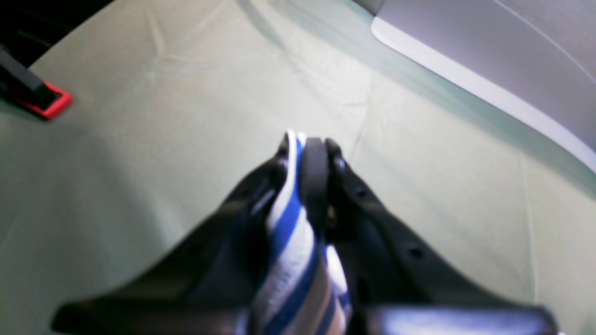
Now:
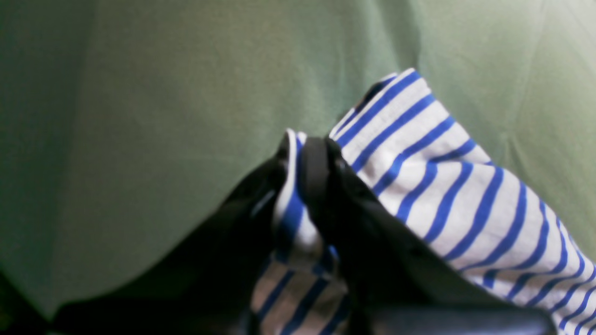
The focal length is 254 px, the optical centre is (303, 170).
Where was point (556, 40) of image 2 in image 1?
hidden
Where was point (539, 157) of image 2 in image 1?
out of view
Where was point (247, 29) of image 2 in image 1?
out of view
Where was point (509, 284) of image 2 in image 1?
out of view
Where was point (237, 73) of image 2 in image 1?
out of view
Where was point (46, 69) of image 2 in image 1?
out of view
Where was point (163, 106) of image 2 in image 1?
out of view
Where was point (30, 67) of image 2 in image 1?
out of view
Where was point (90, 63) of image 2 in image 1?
out of view
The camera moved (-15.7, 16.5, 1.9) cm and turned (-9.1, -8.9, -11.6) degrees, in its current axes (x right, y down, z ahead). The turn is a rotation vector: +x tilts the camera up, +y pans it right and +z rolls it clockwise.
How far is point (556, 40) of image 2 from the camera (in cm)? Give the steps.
In image 1: hidden, so can't triangulate
Estimated depth: about 23.0 cm
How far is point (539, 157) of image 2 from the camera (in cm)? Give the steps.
In image 1: out of view, so can't triangulate
Estimated depth: about 18.8 cm
